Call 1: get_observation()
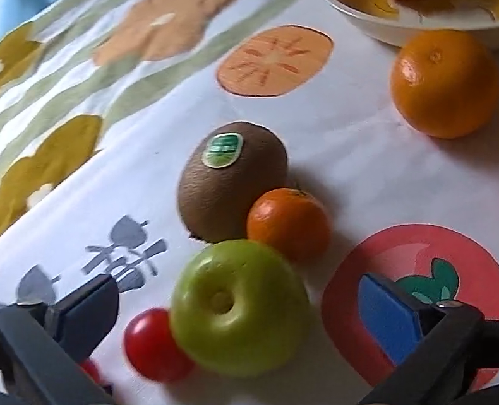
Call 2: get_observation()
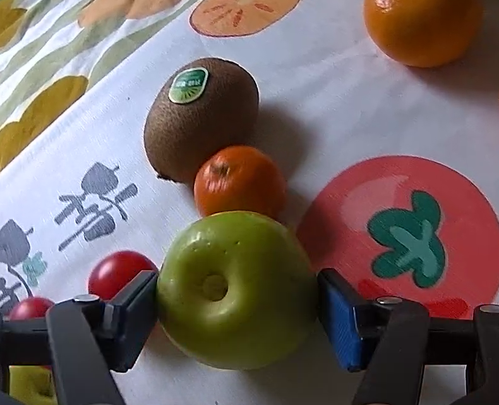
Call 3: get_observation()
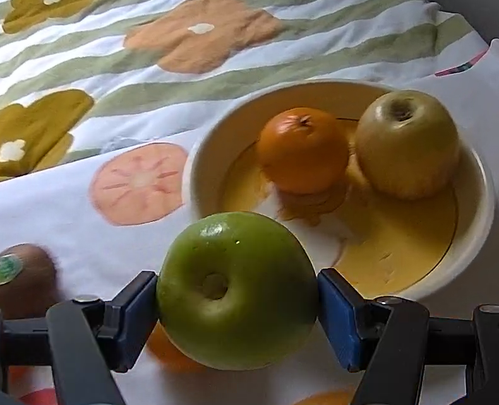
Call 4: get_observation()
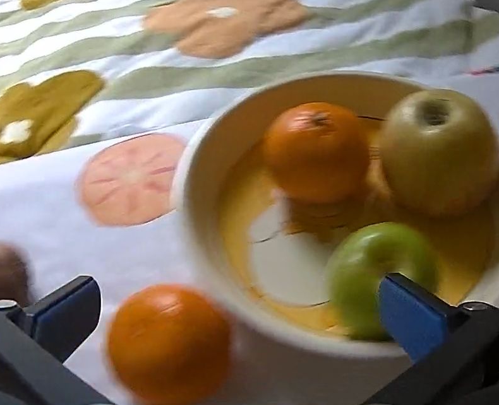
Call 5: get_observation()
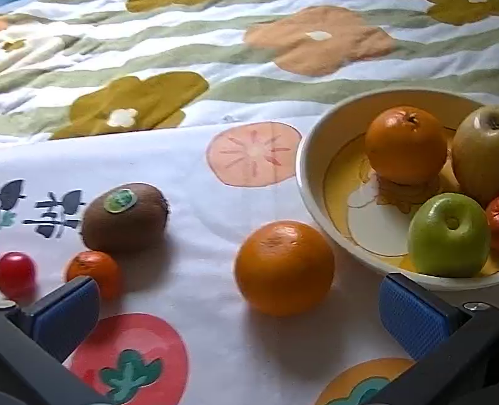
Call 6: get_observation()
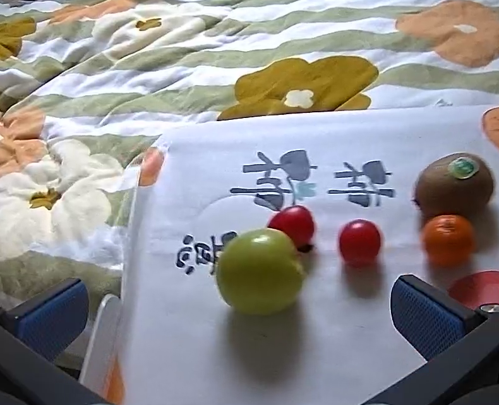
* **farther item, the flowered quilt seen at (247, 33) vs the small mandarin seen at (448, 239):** flowered quilt
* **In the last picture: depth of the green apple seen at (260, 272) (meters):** 0.278
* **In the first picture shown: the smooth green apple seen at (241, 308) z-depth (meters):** 0.158
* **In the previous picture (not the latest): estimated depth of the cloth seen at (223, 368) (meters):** 0.260
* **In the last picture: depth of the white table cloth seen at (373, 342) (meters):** 0.277
